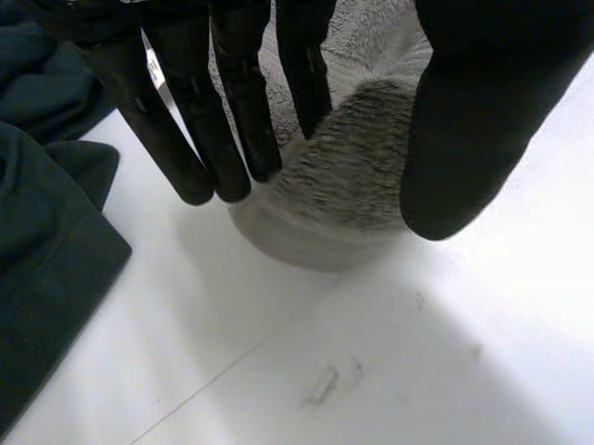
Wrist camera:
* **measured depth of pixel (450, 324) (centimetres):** 13
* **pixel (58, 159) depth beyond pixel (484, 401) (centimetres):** 10
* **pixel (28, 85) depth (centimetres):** 25
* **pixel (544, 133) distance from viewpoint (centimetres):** 16
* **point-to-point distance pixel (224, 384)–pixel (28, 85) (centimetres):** 24
